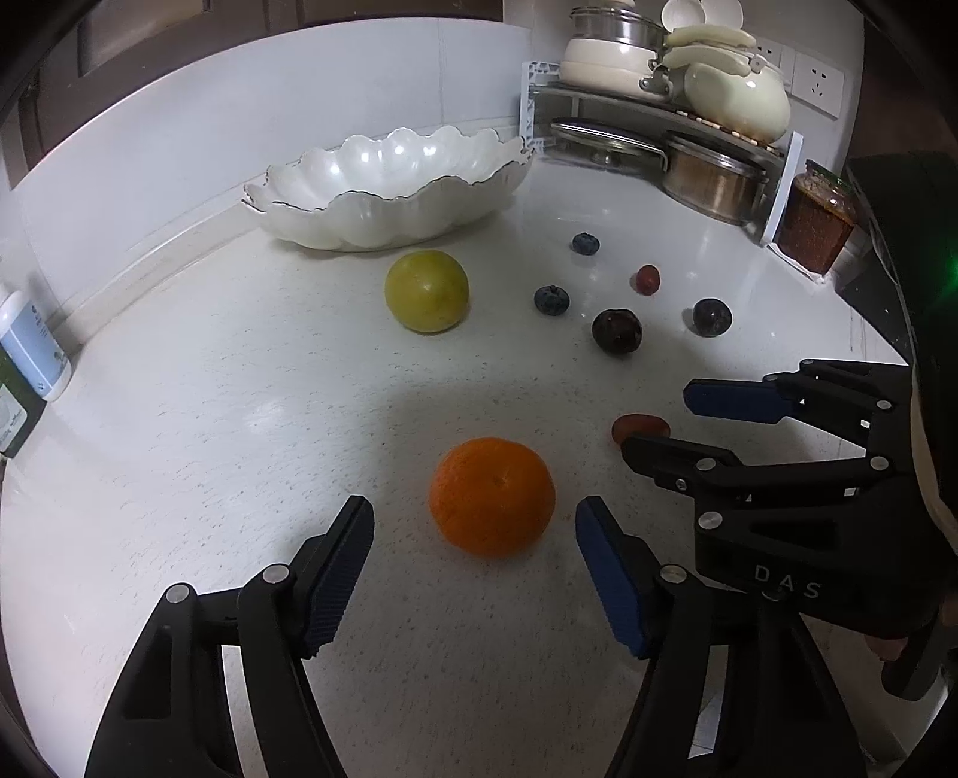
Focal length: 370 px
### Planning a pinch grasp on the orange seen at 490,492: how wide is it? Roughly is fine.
Approx. 0.04 meters

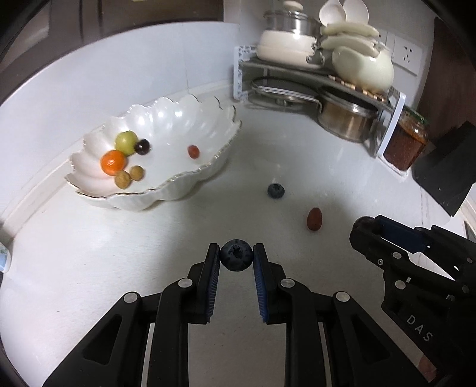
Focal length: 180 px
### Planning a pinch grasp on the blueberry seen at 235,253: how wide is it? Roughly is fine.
Approx. 0.02 meters

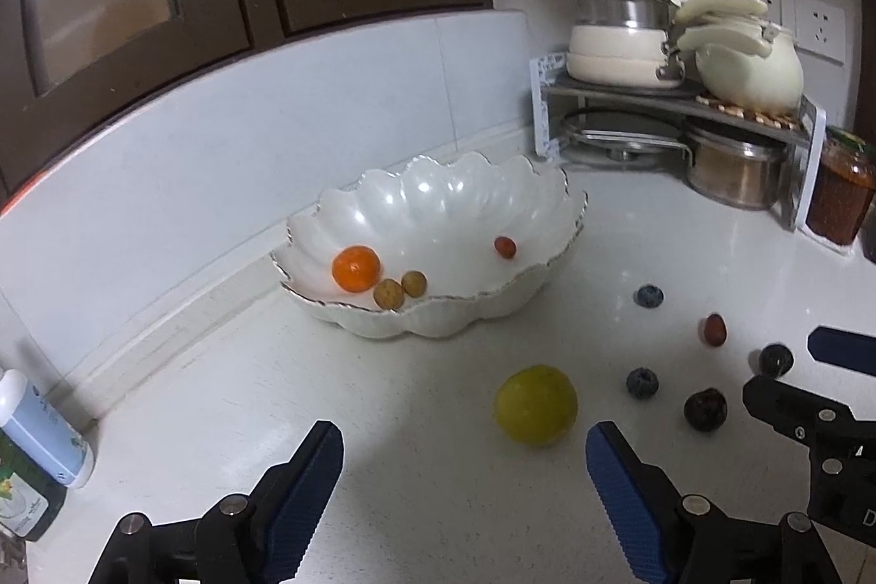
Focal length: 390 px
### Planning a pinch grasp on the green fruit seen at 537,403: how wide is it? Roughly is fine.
Approx. 0.05 meters

